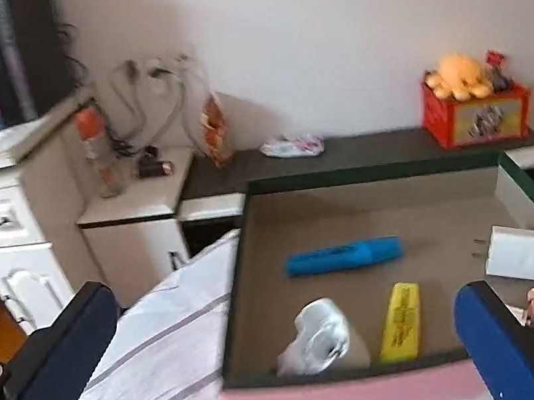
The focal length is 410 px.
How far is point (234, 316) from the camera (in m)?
0.270
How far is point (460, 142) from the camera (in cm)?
119.7
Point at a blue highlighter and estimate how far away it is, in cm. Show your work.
Location: (363, 252)
Opposite edges: (285, 267), (401, 246)
Apparent size = √((401 - 285)² + (267 - 246)²) = 118 px
True size ≈ 10.5 cm
Distance = focal length · true size / apparent size = 410 · 10.5 / 118 = 36.5 cm
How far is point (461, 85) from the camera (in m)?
1.126
